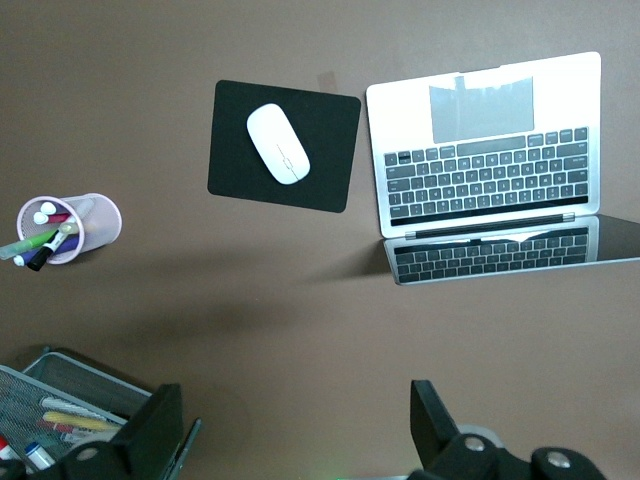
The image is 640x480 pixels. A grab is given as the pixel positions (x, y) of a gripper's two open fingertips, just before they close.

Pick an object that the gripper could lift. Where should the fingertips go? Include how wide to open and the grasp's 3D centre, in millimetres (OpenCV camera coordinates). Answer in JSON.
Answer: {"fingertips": [[256, 158], [303, 132]], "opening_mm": 76, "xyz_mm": [-61, -139, 545]}

